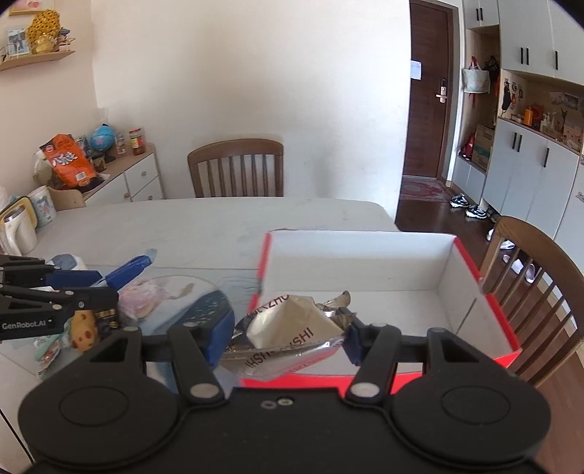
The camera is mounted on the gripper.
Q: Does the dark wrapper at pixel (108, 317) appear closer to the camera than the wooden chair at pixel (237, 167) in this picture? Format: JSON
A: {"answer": true}
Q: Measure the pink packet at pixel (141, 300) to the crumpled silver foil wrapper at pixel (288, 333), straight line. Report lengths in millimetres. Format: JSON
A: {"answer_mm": 331}
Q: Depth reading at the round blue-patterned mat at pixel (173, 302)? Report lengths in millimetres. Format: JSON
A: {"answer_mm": 414}
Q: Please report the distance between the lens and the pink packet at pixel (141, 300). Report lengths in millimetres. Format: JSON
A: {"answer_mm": 368}
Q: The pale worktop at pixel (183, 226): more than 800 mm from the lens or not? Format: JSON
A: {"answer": false}
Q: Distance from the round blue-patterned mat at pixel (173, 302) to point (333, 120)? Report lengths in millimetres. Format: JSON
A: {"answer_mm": 1098}
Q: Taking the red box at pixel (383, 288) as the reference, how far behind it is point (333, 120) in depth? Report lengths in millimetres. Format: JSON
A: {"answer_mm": 750}
